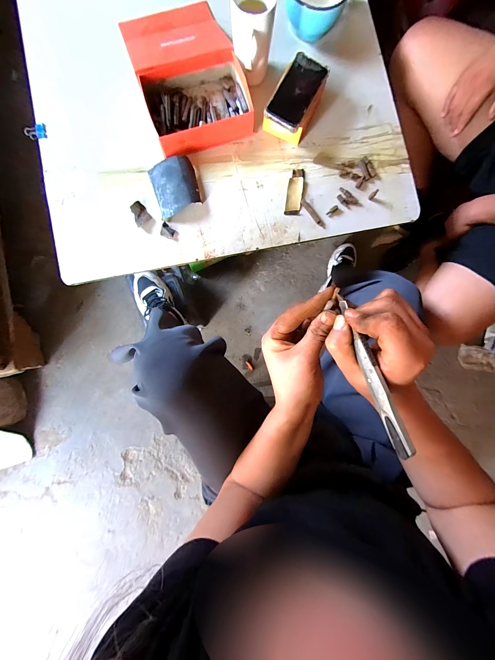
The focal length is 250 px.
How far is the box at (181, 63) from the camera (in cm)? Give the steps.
Opposite edges: (167, 10), (215, 147)
True size parallel to the image plane ≈ 30.8 cm
Size in pixels = √((215 − 167)² + (147 − 10)²) = 145 px
Depth = focal length × true size / size in pixels = 250 × 30.8 / 145 = 53.1 cm
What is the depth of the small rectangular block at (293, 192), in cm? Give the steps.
Opposite edges: (298, 169), (292, 215)
True size parallel to the image plane ≈ 10.2 cm
Size in pixels = √((298 − 292)² + (215 − 169)²) = 46 px
Depth = focal length × true size / size in pixels = 250 × 10.2 / 46 = 55.4 cm
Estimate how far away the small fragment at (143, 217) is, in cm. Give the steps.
Opposite edges: (132, 203), (151, 232)
True size parallel to the image plane ≈ 7.2 cm
Size in pixels = √((151 − 132)² + (232 − 203)²) = 35 px
Depth = focal length × true size / size in pixels = 250 × 7.2 / 35 = 51.4 cm
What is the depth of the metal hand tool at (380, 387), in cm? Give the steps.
Opposite edges: (337, 293), (408, 459)
True size parallel to the image plane ≈ 15.6 cm
Size in pixels = √((408 − 337)² + (459 − 293)²) = 181 px
Depth = focal length × true size / size in pixels = 250 × 15.6 / 181 = 21.5 cm
